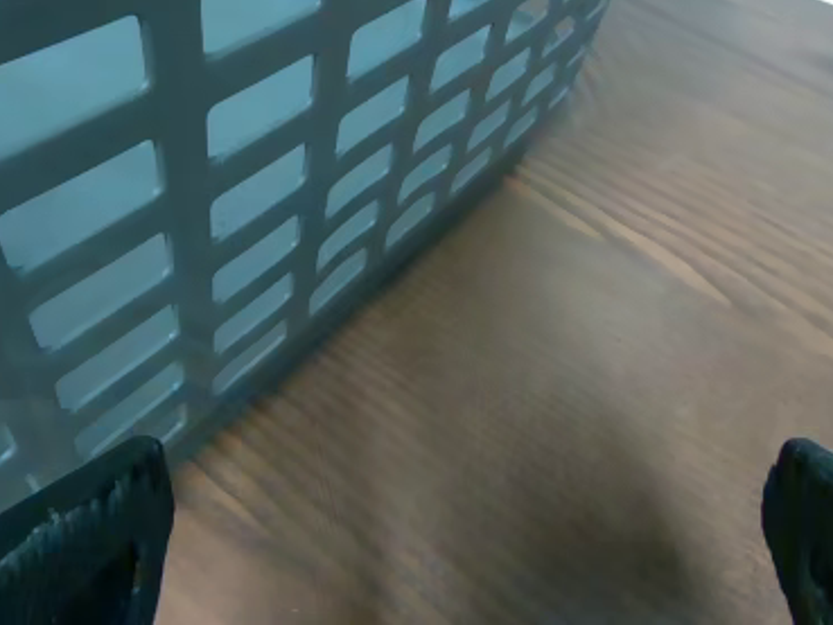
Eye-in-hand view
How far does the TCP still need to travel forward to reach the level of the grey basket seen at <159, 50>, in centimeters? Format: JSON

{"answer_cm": 4}

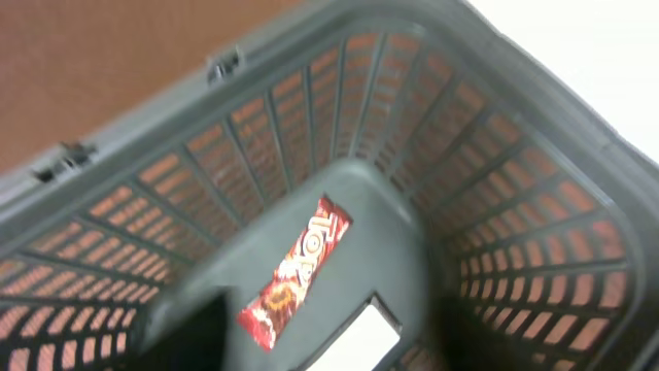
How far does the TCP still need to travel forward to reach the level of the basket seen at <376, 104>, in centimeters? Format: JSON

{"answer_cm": 27}

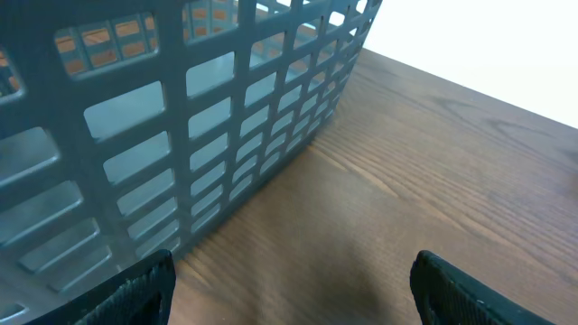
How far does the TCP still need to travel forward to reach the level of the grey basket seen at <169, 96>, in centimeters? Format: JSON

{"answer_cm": 4}

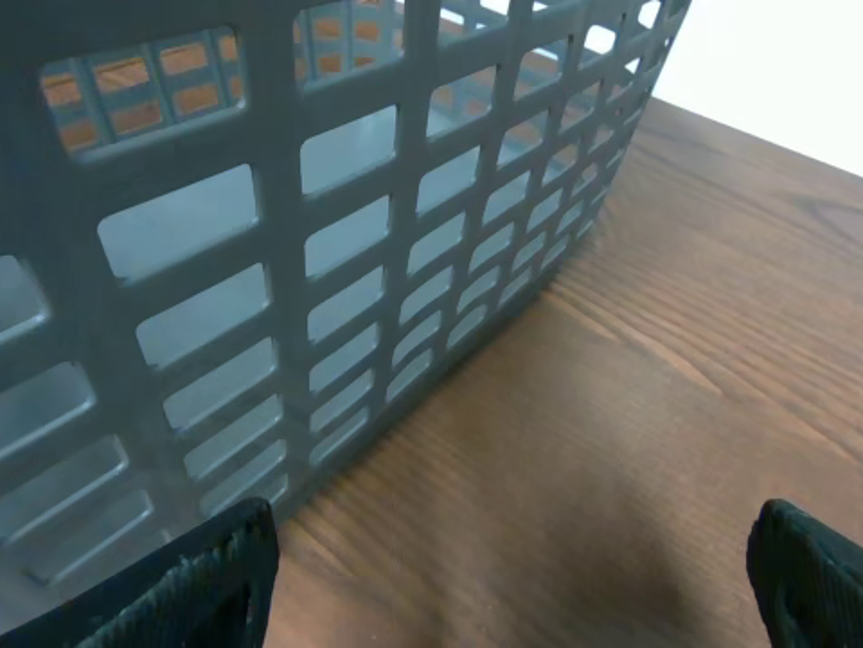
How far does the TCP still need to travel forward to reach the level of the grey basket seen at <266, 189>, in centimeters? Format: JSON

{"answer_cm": 4}

